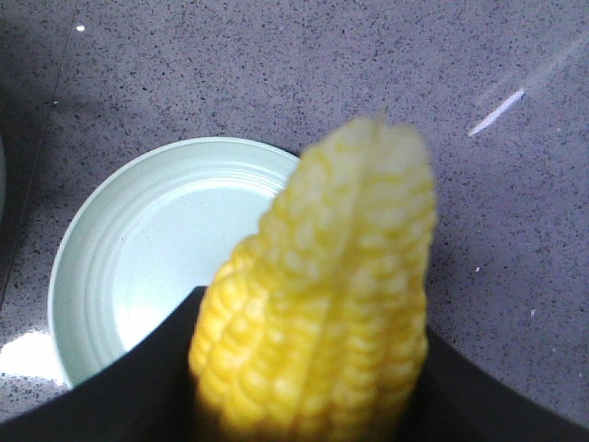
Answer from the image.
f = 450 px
**What's the depth to point (541, 420), in m?**
0.064 m

**what is distance of point (33, 87) to the camera
I need it in m.**
0.323 m

**What's the depth of point (75, 326) in this frame, in m?**
0.279 m

